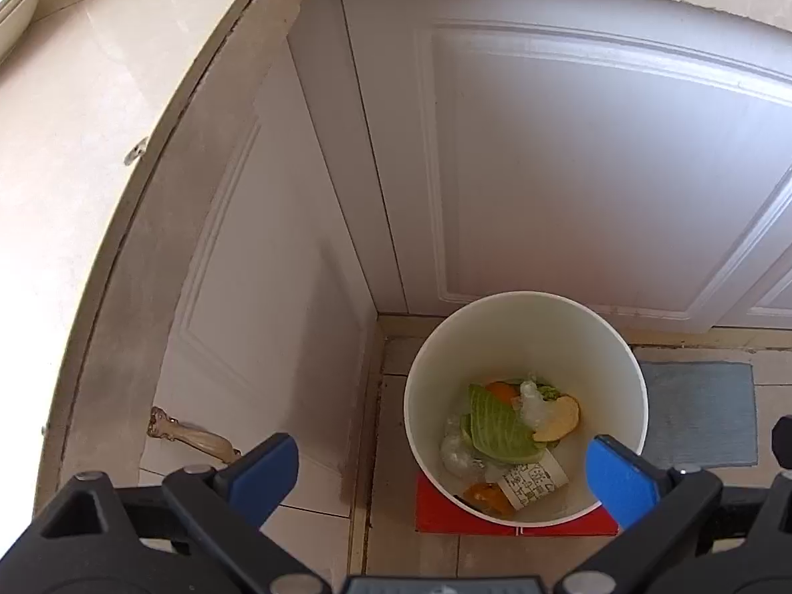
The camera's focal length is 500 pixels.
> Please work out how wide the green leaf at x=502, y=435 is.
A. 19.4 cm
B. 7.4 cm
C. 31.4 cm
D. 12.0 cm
B
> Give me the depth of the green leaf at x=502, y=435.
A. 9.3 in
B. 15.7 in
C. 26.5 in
C
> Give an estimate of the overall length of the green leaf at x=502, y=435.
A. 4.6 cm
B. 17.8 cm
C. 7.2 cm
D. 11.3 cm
D
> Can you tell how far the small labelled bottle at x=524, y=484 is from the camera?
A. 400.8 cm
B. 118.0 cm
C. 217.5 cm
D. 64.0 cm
D
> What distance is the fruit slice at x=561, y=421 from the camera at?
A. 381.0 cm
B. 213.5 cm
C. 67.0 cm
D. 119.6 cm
C
